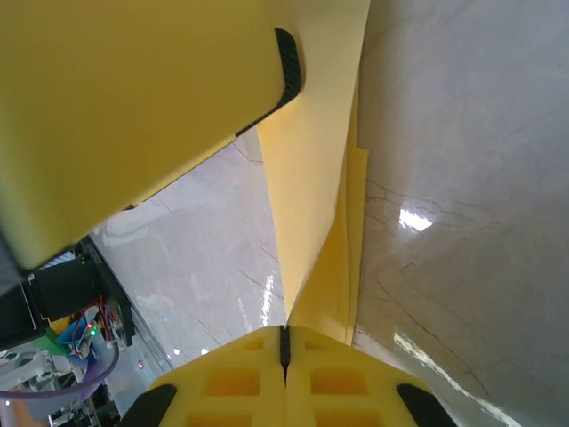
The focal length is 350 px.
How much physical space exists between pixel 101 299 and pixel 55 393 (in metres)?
0.103

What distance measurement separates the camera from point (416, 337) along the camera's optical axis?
85 mm

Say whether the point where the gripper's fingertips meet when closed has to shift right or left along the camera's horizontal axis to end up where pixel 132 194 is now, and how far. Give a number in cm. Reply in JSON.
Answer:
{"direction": "left", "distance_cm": 1.8}

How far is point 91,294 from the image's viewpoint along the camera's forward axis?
403 millimetres

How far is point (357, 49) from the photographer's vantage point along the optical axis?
0.073m

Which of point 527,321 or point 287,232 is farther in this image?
point 287,232

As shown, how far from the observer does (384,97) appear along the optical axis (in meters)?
0.074

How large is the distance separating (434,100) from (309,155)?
0.112ft

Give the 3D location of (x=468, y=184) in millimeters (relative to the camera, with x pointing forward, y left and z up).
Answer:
(65, -35, 6)

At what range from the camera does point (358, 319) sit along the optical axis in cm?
9.9

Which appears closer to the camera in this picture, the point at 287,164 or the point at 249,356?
the point at 249,356

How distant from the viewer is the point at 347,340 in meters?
0.103

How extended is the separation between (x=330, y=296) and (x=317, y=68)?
0.201ft

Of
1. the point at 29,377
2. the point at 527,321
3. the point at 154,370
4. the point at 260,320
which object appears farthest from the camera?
the point at 29,377

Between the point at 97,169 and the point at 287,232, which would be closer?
the point at 97,169

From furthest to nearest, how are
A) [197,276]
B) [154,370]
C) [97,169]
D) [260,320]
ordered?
[154,370], [197,276], [260,320], [97,169]

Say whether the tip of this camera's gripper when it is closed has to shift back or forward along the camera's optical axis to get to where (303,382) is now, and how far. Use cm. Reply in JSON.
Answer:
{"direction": "back", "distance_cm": 3.0}

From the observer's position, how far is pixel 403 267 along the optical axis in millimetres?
82

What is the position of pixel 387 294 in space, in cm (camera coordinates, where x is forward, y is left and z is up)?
(8.8, -2.7, -2.0)

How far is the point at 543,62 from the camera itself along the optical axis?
0.170 feet

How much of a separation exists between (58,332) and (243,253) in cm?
84.8

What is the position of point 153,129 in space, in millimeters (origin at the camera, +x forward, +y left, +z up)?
(39, 14, 10)

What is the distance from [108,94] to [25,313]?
0.424 metres

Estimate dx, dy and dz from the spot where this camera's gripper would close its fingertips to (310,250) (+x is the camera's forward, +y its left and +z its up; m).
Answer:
(0.009, -0.007, 0.025)

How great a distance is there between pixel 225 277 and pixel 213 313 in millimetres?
35

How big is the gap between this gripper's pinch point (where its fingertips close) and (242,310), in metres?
0.066

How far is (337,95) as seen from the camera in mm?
80
